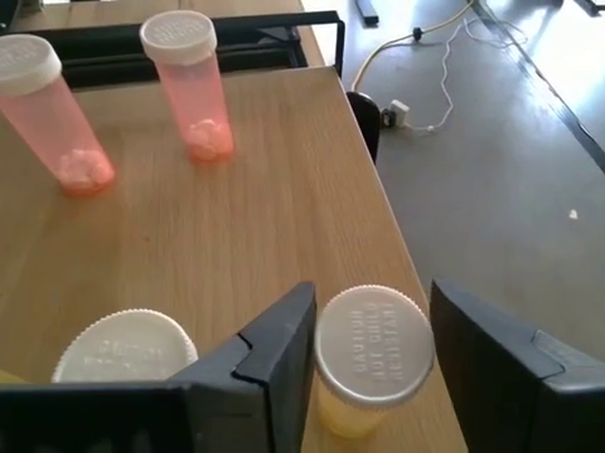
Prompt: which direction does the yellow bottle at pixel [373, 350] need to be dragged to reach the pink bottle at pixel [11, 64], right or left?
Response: left

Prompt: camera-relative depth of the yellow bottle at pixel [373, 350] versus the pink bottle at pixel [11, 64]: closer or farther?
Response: closer

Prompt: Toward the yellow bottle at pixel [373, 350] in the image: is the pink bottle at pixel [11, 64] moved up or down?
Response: down

